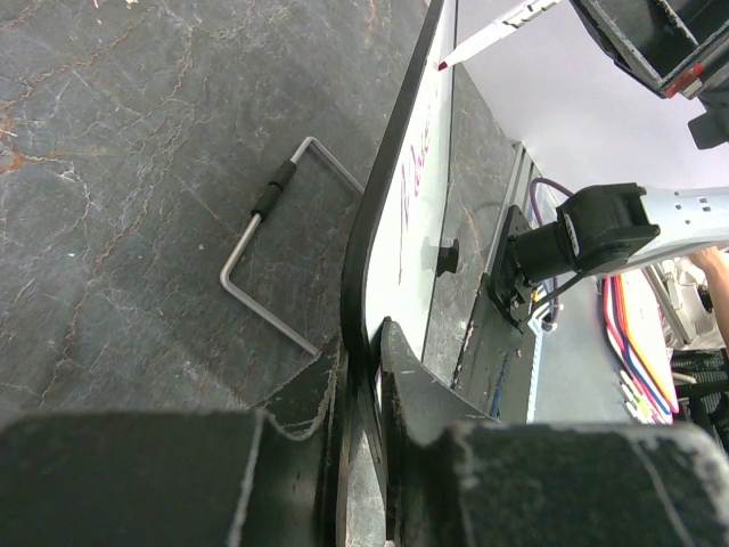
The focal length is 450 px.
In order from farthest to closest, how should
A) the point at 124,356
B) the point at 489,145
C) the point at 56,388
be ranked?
the point at 489,145, the point at 124,356, the point at 56,388

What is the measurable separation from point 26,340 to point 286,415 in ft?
0.500

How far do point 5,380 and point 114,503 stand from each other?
0.180m

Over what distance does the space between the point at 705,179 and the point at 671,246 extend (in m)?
0.381

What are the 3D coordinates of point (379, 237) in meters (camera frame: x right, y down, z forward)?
(0.002, -0.010, 0.118)

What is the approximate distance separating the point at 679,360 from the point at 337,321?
14.780 feet

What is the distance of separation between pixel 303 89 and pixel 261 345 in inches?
8.55

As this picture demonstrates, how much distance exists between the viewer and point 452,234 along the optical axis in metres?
0.470

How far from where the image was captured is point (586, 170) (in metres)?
0.774

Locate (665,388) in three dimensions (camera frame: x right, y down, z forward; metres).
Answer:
(0.568, 0.219, 0.854)

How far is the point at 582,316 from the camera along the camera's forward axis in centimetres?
71.1

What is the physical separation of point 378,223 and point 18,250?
15.8 cm

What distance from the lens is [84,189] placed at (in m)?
0.206

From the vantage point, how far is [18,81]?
0.200m

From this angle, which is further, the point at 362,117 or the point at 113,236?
the point at 362,117

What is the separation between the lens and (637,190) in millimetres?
459

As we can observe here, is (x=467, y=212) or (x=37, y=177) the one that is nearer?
(x=37, y=177)

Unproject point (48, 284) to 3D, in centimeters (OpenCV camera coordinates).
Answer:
(-13.4, 0.4, 18.3)

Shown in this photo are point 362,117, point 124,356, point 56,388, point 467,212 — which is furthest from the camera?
point 467,212

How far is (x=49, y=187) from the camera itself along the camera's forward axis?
195 millimetres

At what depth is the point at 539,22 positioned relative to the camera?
642 mm

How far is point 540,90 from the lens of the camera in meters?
0.699

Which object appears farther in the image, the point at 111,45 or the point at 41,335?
the point at 111,45
